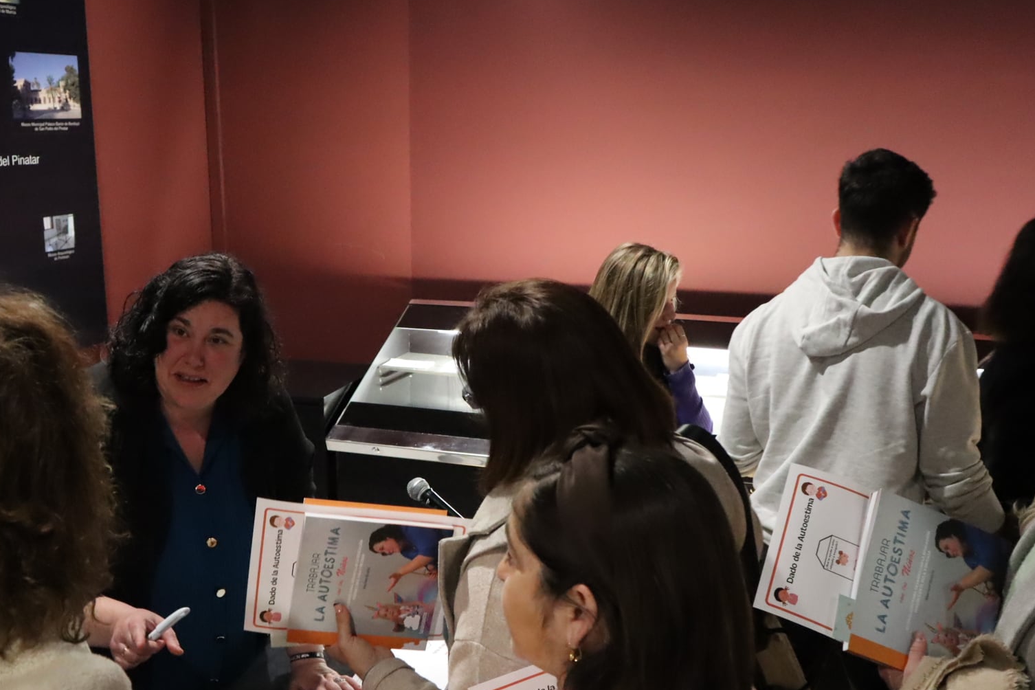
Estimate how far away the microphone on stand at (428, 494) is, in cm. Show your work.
Endpoints: (416, 477), (462, 518)
True size: about 11.2 cm
Size in the image = sqrt((462 - 416)^2 + (518 - 477)^2) = 62 px
Focal length: about 1070 px
Depth = focal length * true size / size in the image = 1070 * 11.2 / 62 = 193.3 cm
